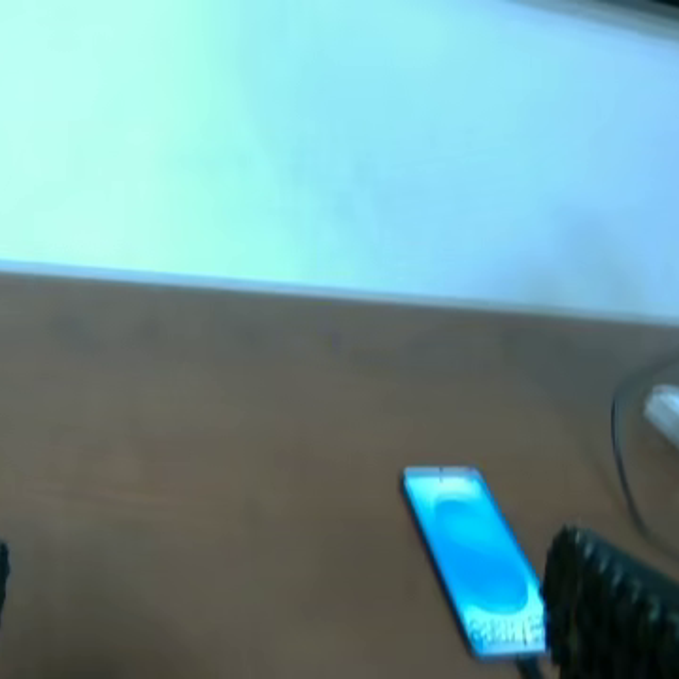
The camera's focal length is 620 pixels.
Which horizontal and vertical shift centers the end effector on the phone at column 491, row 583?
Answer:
About 15.1 cm to the right and 27.6 cm down.
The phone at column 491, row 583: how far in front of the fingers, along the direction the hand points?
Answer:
That'd be 24.5 cm.
